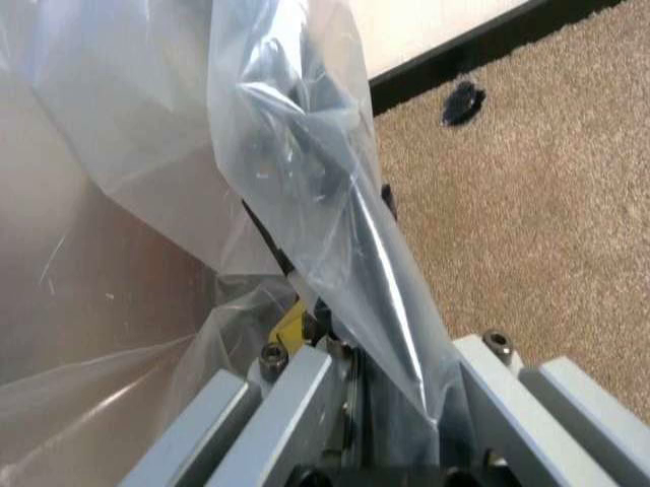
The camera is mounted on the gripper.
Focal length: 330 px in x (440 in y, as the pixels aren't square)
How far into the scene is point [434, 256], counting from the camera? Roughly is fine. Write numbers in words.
Forty centimetres
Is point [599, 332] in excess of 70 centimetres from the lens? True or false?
False
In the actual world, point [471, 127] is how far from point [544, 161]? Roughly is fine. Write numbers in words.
Nine centimetres
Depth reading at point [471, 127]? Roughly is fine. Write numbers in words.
Forty-three centimetres
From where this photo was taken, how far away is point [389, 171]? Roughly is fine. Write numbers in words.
Forty-six centimetres
